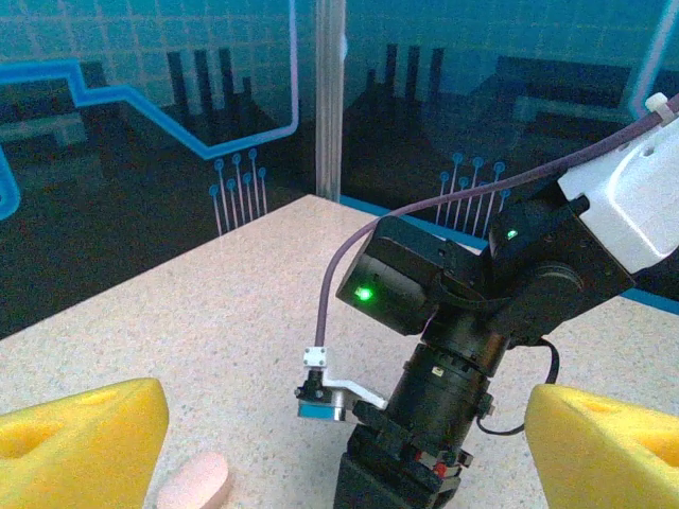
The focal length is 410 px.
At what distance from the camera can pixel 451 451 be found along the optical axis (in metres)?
0.254

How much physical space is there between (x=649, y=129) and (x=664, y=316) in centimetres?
46.6

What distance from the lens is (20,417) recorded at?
0.223 feet

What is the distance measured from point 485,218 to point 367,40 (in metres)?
0.376

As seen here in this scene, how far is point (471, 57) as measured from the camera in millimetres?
634

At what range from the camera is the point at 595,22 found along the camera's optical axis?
528mm

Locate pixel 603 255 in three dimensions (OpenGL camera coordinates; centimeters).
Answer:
(14.0, -0.1, -21.7)

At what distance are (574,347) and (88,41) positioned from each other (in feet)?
2.223

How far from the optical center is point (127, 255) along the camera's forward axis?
0.593 meters

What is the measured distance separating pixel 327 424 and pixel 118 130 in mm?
443

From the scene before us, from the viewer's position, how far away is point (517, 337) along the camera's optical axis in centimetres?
25.0

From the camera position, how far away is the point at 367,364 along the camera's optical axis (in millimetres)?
471

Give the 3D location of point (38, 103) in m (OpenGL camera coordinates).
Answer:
(-0.332, 0.166, -0.451)

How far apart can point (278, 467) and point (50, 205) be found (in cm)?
40.5

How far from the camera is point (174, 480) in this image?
0.325 meters

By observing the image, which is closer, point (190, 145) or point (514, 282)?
point (514, 282)

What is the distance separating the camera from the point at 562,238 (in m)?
0.219

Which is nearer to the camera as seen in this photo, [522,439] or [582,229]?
[582,229]

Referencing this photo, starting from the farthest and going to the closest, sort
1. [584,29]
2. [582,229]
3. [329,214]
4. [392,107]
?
[329,214] → [392,107] → [584,29] → [582,229]

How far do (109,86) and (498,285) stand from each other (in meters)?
0.509

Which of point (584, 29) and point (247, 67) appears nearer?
point (584, 29)

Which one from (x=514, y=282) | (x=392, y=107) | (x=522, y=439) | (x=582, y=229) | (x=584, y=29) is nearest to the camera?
(x=582, y=229)

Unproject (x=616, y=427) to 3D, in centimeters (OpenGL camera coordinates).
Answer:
(4.4, -2.7, -6.4)
